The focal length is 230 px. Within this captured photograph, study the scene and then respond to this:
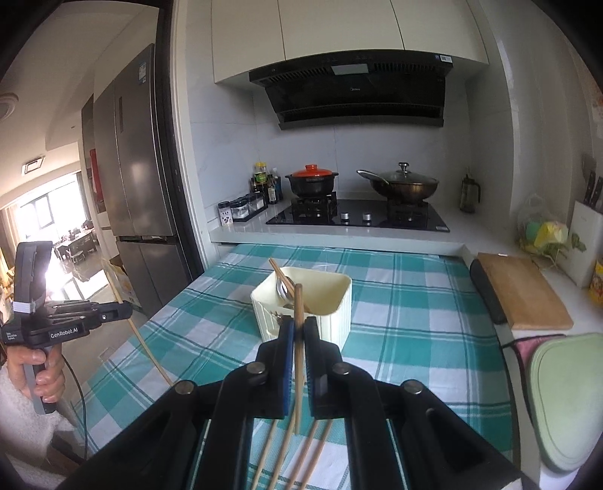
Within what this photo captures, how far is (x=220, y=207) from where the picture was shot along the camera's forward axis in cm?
98.7

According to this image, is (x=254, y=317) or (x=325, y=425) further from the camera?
(x=254, y=317)

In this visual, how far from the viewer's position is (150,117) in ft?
2.46

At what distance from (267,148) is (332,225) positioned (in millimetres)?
754

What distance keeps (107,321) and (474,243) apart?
941 mm

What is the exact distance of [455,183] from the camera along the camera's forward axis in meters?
1.00

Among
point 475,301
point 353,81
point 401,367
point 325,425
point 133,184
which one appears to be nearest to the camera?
point 325,425

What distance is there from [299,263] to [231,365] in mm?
421

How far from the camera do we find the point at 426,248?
0.70 meters

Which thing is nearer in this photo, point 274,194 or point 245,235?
point 245,235

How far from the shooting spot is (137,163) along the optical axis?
2.972ft

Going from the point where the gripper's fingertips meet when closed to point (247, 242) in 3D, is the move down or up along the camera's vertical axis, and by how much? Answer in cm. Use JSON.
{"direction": "up", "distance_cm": 11.0}

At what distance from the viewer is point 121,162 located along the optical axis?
954 mm

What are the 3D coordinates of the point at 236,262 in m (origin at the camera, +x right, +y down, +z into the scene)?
(-0.220, 0.006, 0.820)

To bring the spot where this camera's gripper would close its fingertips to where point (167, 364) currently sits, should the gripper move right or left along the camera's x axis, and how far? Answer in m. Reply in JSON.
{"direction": "left", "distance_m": 0.282}

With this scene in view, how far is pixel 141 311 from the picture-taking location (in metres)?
1.73

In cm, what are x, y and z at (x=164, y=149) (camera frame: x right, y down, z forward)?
(-56.8, -47.7, 79.1)

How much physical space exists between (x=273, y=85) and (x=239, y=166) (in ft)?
1.57

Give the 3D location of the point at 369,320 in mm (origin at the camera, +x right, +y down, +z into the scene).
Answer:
(161, 135, 487)

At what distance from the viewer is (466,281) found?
546 millimetres

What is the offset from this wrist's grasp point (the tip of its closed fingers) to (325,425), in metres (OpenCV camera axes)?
(0.041, 0.215, 0.156)

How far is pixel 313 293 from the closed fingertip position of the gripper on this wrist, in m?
0.34

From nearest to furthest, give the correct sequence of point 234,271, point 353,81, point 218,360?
point 218,360 → point 234,271 → point 353,81

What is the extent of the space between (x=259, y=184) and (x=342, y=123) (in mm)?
581

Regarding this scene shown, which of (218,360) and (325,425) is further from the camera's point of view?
(218,360)

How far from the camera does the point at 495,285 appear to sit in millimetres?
401

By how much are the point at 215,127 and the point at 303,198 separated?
56.3 cm
